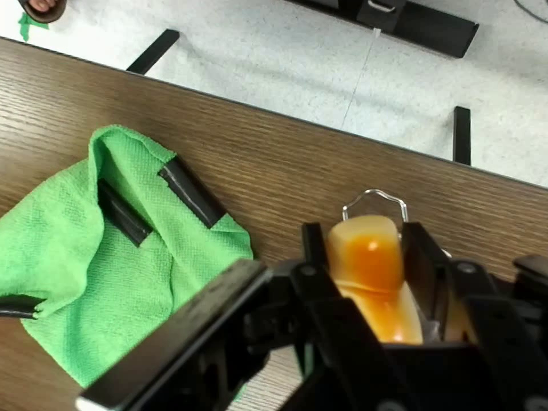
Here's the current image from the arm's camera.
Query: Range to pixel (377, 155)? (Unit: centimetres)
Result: Looking through the camera, pixel (377, 155) is about 25.6cm away.
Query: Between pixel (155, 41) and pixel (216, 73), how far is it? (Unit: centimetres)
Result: Pixel (155, 41) lies at a distance from pixel (216, 73) of about 15.5cm.
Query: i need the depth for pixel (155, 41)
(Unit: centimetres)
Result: Pixel (155, 41) lies at roughly 96.2cm from the camera.
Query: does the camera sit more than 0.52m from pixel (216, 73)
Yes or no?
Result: yes
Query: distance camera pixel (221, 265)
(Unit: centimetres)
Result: In this image, the depth of pixel (221, 265) is roughly 28.6cm.
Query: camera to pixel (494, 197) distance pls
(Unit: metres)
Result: Pixel (494, 197) is at a depth of 0.247m.
